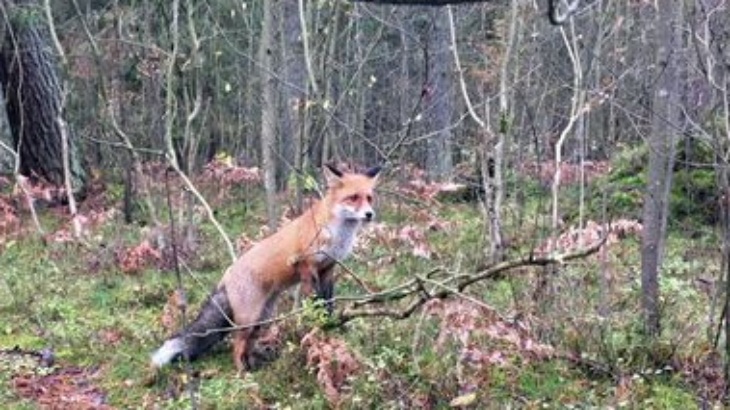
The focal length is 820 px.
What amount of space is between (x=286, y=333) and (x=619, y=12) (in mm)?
6079

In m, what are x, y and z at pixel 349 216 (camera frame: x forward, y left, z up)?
(6.74, 0.13, -0.10)

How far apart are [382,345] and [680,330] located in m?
2.19

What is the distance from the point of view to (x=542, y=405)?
5118mm

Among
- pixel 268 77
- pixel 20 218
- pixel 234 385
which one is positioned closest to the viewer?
pixel 234 385

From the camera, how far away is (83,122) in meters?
15.3

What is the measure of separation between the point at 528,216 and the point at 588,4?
2.59m

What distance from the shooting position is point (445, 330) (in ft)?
17.0

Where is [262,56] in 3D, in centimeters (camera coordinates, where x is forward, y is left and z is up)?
(823, 102, 148)

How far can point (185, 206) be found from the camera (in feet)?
32.5

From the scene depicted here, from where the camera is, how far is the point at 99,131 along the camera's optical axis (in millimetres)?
12993

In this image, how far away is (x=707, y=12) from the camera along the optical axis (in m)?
5.51

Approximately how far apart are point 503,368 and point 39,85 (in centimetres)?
1068

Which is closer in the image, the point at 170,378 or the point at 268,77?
the point at 170,378

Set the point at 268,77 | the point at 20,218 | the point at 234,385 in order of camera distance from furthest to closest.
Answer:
the point at 20,218 → the point at 268,77 → the point at 234,385

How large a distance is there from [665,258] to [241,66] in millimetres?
8764

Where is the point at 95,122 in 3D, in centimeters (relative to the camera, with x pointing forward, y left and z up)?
(1251, 420, 130)

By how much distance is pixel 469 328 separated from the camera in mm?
5200

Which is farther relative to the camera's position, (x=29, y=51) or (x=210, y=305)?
(x=29, y=51)

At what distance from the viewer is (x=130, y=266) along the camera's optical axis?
28.8ft

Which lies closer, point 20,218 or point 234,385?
point 234,385

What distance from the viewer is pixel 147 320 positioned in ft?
23.8

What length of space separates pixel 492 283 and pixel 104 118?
6.04 meters
